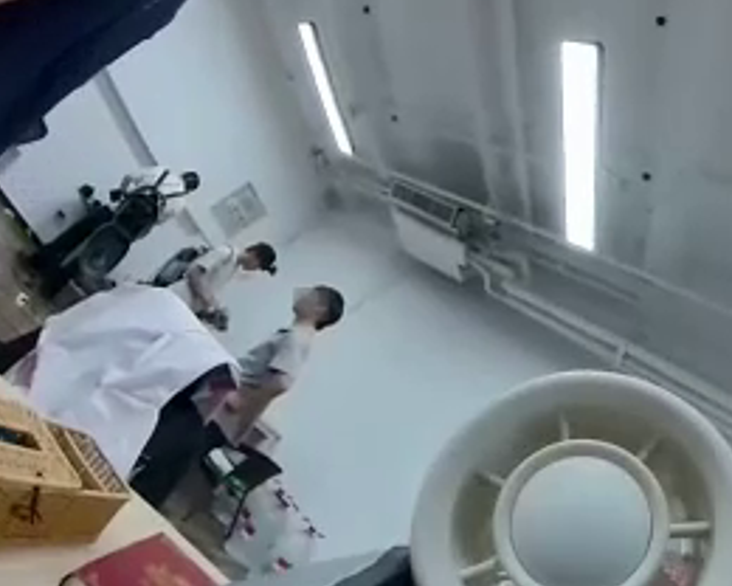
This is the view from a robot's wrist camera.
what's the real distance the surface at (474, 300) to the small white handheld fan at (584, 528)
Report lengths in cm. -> They're about 405.9 centimeters apart.
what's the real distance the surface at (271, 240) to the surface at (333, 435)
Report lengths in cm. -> They're about 281.3 centimeters apart.
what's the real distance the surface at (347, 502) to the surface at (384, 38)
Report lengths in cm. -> They're about 384.4 centimeters apart.
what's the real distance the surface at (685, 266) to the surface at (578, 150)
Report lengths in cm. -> They're about 152.2 centimeters apart.
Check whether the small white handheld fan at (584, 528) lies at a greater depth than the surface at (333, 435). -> no
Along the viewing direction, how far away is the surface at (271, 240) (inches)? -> Approximately 219.1 inches.
